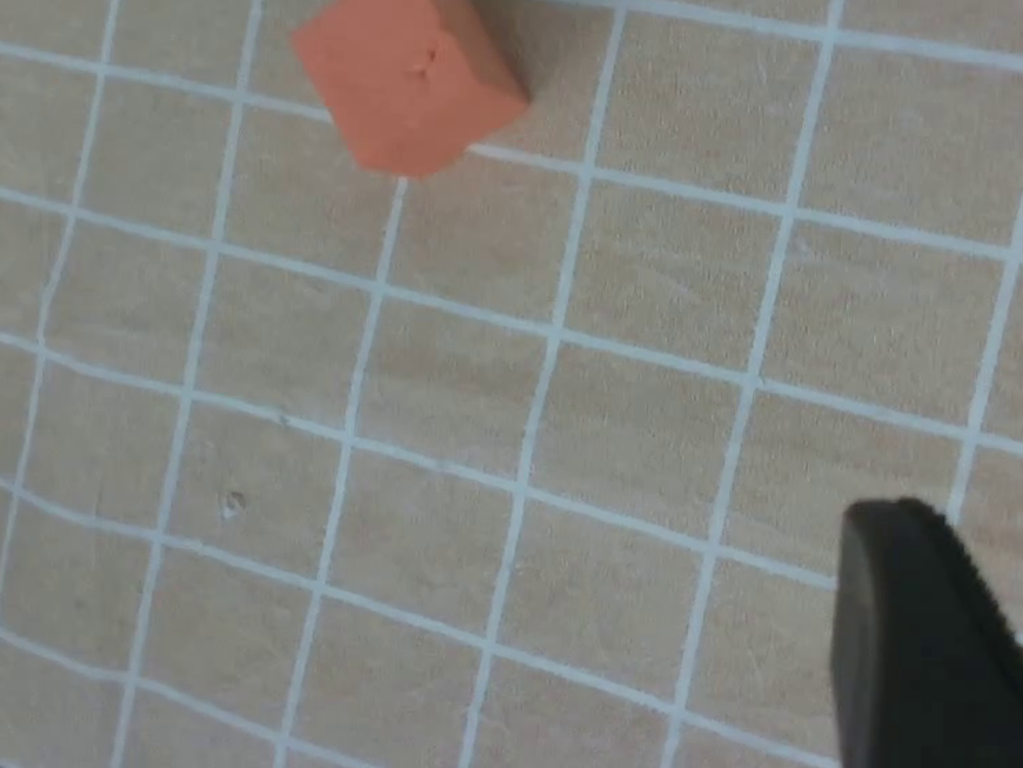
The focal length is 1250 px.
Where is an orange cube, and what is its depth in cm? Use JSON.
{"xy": [419, 90], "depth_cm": 27.9}
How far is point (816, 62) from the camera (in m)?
0.282
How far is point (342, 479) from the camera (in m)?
0.323
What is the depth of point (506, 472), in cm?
30.8
